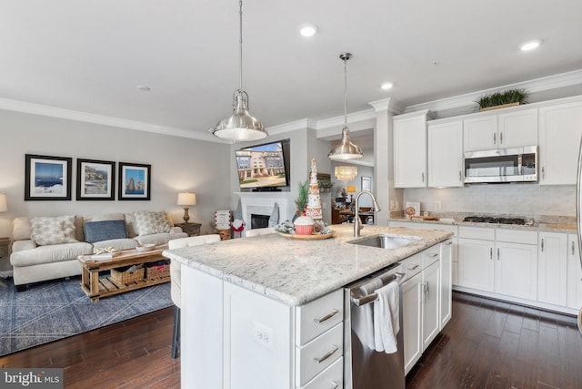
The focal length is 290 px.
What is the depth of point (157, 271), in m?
3.91
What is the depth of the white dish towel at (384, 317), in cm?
138.3
